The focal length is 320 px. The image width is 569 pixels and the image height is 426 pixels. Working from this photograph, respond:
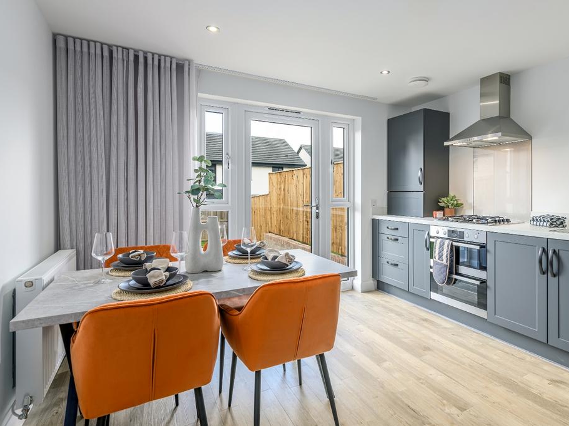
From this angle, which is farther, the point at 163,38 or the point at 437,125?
the point at 437,125

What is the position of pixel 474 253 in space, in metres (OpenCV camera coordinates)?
(1.72, 0.37, 2.86)

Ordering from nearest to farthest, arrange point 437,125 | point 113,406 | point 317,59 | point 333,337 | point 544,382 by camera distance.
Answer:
point 113,406 → point 333,337 → point 544,382 → point 317,59 → point 437,125

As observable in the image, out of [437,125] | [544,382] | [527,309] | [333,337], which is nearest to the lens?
[333,337]

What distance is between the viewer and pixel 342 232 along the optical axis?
4233mm

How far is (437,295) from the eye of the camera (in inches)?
128

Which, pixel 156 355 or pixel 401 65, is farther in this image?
pixel 401 65

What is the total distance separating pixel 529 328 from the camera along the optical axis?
2.44m

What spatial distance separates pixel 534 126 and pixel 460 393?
8.47ft

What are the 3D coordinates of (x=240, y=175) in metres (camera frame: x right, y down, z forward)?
(-0.47, -0.41, 3.53)

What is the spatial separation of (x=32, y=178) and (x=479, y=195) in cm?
406

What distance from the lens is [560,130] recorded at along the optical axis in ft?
9.27

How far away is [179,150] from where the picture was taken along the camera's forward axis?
3.06 metres

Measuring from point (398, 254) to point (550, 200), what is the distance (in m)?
1.54

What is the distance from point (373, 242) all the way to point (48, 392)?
346 cm

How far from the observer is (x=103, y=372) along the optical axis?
3.79ft

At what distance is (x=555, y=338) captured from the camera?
228 centimetres

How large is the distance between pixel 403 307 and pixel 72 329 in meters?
3.12

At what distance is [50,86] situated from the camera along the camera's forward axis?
2.50 m

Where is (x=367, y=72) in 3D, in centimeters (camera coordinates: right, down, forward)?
(83, -141, 322)

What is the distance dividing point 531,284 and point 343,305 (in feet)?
5.92

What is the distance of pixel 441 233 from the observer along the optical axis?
3.19 metres

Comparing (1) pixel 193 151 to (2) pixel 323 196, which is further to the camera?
(2) pixel 323 196
